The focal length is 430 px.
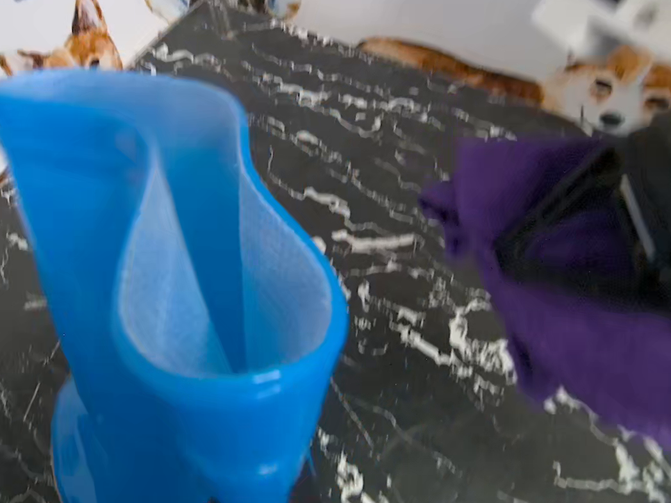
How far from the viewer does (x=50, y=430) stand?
0.33 m

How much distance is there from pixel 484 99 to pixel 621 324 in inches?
13.80

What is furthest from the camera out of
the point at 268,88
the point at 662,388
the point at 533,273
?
the point at 268,88

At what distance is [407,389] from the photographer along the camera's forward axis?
13.92 inches

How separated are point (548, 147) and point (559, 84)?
0.34m

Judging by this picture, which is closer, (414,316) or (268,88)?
(414,316)

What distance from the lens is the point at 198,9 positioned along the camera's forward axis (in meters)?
0.58

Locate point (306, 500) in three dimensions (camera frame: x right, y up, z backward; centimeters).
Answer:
(-0.6, -3.8, -7.7)

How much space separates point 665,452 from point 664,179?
0.25 m

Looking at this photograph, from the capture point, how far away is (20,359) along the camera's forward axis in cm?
35.9

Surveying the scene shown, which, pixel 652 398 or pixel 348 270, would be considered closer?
pixel 652 398

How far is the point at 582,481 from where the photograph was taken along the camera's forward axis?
1.091ft

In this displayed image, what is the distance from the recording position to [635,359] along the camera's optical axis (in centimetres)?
18.3

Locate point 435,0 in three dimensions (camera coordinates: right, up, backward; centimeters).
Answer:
(11.0, 26.6, -48.2)

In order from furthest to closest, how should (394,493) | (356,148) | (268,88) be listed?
(268,88) > (356,148) > (394,493)

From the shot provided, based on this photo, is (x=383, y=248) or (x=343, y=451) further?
(x=383, y=248)

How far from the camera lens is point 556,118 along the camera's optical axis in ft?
1.54

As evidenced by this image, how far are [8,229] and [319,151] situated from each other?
13.64 inches

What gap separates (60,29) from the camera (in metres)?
0.45

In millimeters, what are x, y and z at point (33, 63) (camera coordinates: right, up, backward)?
(-358, 207, -439)

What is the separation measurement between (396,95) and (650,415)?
383 millimetres

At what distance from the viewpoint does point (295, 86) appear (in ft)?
1.64

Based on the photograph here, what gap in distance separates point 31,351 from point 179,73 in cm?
34.9
